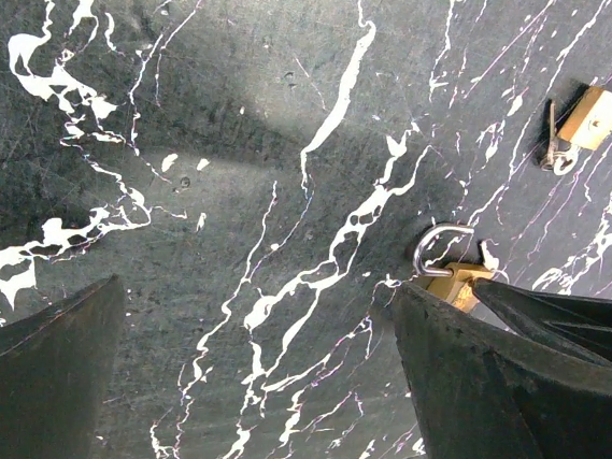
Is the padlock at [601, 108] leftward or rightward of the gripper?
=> From the hand's current position, the padlock at [601, 108] is to the right.
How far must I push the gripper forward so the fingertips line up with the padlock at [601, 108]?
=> The gripper's remaining advance to be level with the padlock at [601, 108] is 3.7 inches.
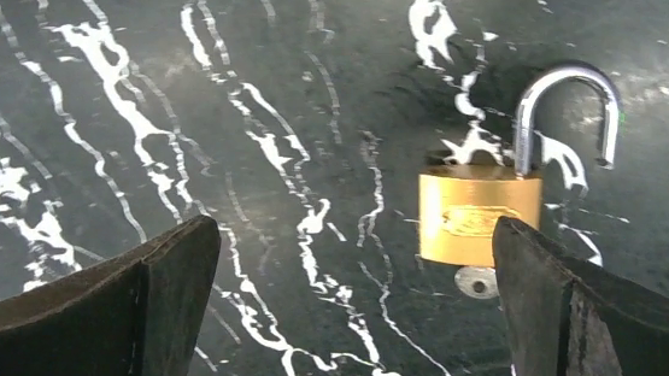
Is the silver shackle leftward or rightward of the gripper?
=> From the hand's current position, the silver shackle is to the right.
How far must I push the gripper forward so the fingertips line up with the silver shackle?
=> The gripper's remaining advance to be level with the silver shackle is 2.8 inches.
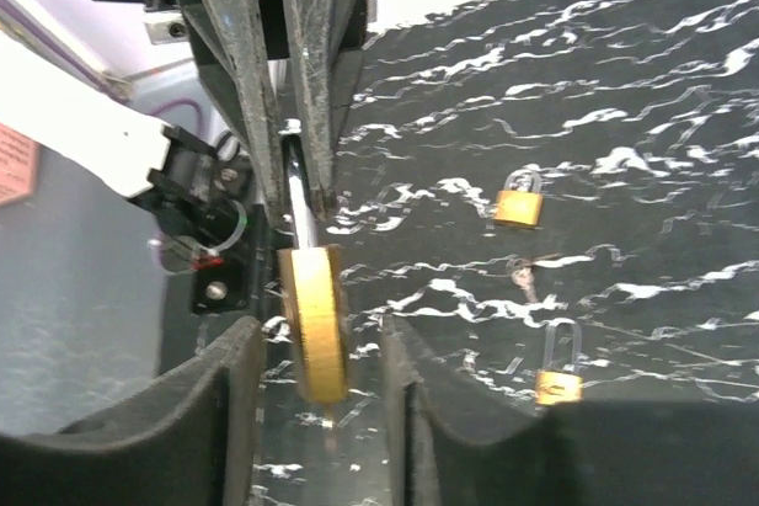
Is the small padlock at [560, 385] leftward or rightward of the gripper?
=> From the hand's current position, the small padlock at [560, 385] is to the right.
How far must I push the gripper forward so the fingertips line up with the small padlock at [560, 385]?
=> The gripper's remaining advance to be level with the small padlock at [560, 385] is 4.4 inches.
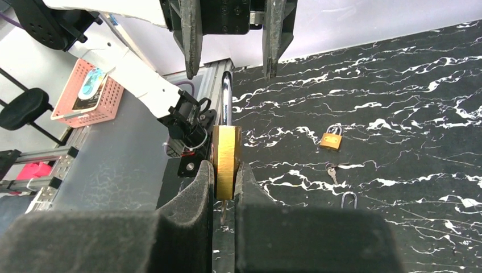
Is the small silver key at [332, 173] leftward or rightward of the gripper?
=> From the hand's current position, the small silver key at [332, 173] is to the right.
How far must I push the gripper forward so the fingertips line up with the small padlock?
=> The gripper's remaining advance to be level with the small padlock is 8.9 inches.
